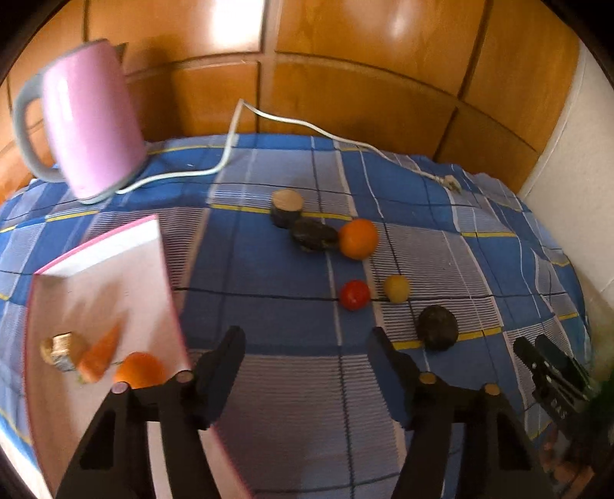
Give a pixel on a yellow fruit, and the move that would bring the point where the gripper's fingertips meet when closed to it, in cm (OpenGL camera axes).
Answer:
(397, 288), offset (8.3, 1.6, -6.9)

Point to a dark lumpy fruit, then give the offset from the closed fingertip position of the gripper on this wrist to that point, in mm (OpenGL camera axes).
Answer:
[315,236], offset (9, 62, -76)

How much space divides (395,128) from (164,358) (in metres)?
0.51

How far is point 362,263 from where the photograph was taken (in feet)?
0.77

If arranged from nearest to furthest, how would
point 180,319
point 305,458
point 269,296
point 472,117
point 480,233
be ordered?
point 305,458
point 180,319
point 269,296
point 480,233
point 472,117

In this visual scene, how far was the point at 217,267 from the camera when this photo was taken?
0.20 m

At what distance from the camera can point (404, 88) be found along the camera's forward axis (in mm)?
314

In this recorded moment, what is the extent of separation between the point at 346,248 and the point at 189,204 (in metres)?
0.18

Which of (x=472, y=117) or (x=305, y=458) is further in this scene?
(x=472, y=117)

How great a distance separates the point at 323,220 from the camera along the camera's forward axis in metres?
0.26

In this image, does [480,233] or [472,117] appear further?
[472,117]

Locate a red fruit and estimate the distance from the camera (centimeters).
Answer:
[354, 294], 18.9 centimeters

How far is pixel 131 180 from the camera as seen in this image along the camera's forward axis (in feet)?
0.86

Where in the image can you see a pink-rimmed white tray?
(96, 245)

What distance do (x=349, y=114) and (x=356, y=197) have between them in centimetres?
20.4

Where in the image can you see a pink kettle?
[89,127]

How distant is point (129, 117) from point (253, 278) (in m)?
0.30

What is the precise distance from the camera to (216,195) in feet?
0.85

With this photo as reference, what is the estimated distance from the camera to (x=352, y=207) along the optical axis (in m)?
0.28

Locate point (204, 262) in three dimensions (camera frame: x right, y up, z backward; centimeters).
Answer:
(-9.3, 0.5, -20.4)

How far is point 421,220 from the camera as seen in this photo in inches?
11.52

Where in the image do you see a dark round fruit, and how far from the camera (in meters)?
(438, 326), 0.175 meters

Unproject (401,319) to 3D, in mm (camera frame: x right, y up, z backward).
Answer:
(88, -48, -201)
